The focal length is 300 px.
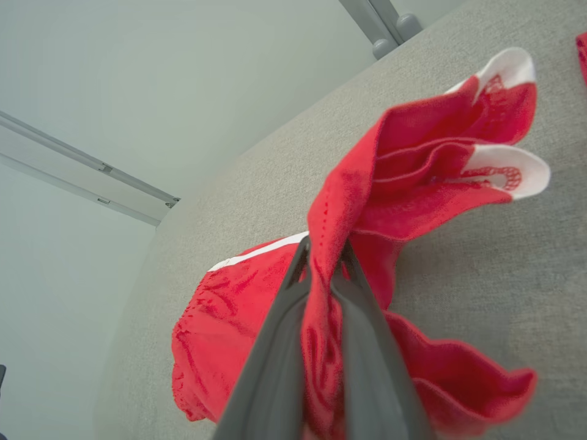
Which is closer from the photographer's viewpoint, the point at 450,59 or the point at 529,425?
the point at 529,425

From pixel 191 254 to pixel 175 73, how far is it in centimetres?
49.7

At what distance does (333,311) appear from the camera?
7.5 centimetres

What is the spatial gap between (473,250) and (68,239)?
1145 mm

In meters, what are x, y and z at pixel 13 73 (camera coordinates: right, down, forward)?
(-0.715, -0.375, 0.775)

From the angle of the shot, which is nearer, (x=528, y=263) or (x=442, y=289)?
(x=528, y=263)

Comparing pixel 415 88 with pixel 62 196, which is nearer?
pixel 415 88

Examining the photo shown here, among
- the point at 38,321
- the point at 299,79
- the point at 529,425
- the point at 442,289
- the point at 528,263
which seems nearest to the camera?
the point at 529,425

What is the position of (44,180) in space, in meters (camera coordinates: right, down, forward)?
(-0.796, -0.127, 0.996)

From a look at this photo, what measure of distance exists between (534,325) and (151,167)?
44.35 inches

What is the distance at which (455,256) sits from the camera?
160 mm

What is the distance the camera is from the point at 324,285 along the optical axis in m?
0.080

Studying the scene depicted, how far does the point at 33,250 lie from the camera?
0.902m

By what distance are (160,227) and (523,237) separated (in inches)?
25.81

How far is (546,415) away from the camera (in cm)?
11.1

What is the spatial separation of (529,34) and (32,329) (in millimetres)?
1147

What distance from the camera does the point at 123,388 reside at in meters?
0.466

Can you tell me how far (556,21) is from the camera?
173 millimetres

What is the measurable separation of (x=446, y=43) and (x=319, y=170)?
15.3 centimetres

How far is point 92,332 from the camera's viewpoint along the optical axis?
2.990 ft

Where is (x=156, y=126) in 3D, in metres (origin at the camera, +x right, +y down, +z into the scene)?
(-0.388, -0.268, 0.880)

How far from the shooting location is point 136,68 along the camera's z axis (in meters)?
0.723

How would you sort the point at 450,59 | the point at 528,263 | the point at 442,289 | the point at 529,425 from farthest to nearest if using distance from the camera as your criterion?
the point at 450,59 → the point at 442,289 → the point at 528,263 → the point at 529,425
